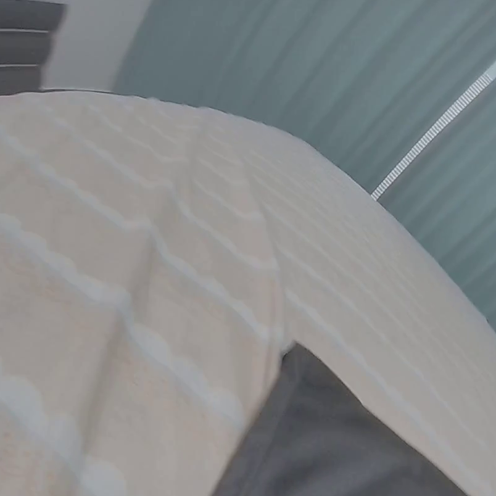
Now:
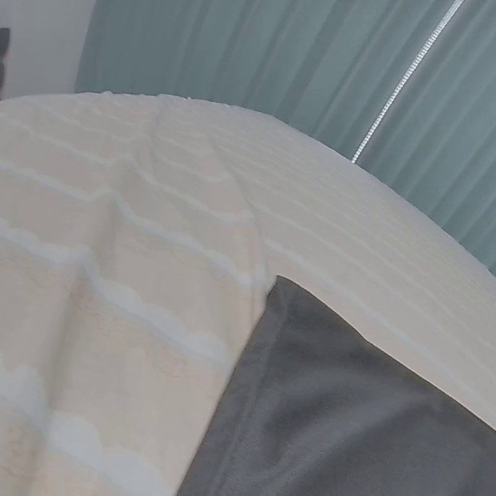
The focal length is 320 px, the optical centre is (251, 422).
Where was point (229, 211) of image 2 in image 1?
[255, 256]
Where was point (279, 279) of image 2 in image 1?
[295, 344]
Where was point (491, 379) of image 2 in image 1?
[473, 442]
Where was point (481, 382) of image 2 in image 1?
[462, 445]
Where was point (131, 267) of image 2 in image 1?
[162, 313]
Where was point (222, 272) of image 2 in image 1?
[244, 327]
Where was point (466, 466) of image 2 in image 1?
out of view
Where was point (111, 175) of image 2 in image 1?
[149, 202]
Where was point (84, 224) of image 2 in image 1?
[121, 259]
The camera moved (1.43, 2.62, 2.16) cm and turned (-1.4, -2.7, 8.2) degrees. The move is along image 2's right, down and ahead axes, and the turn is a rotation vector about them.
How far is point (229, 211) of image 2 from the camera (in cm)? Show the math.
Match in image 1: (255, 256)
Lens distortion: too large to triangulate
Depth by eye: about 25.2 cm
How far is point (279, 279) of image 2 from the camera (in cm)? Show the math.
Match in image 1: (295, 344)
Lens distortion: too large to triangulate
Depth by eye: about 21.0 cm
